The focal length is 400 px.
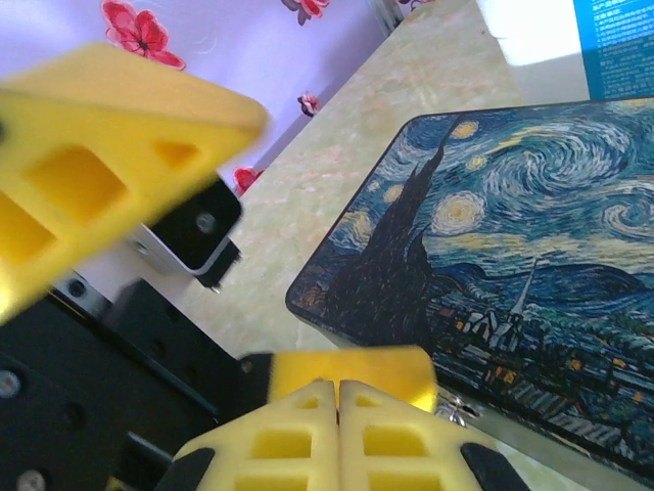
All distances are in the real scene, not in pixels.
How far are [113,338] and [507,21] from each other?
290 millimetres

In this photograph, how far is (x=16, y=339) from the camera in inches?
3.63

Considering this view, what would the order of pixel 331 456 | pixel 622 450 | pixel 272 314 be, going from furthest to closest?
pixel 272 314, pixel 622 450, pixel 331 456

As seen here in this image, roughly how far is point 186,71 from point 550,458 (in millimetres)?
617

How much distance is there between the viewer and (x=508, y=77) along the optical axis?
41.5 cm

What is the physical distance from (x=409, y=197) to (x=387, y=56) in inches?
17.82

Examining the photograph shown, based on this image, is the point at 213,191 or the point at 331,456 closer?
the point at 331,456

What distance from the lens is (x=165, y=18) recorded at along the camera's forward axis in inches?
21.50

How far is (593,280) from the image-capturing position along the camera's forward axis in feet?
0.522

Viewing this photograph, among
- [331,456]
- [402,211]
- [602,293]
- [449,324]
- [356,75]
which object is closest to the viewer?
[331,456]

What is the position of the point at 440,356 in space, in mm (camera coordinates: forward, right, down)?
(176, 49, 49)

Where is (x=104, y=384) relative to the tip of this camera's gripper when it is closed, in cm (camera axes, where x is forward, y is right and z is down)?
(1.4, -6.3, 0.1)

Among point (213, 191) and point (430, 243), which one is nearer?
point (213, 191)

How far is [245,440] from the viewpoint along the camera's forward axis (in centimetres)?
6.7

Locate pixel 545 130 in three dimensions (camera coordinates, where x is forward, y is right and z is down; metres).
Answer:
(0.222, 0.121, -0.065)

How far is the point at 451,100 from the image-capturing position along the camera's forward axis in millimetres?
447

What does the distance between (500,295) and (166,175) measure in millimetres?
160

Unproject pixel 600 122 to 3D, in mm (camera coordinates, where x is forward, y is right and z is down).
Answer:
(205, 141, -65)

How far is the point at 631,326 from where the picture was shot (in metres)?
0.142

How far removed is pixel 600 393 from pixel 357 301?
0.119 metres

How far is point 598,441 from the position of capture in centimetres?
12.8

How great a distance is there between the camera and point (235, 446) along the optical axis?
6.5 cm

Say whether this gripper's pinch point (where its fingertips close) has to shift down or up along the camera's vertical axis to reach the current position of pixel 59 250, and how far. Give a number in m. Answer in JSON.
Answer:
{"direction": "up", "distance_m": 0.036}

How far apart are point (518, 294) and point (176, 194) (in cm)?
15.8

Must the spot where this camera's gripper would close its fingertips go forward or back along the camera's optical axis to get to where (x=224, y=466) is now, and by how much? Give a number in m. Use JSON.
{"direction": "back", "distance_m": 0.033}

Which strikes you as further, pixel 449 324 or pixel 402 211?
pixel 402 211

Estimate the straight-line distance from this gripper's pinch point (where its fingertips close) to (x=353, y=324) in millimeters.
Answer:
122
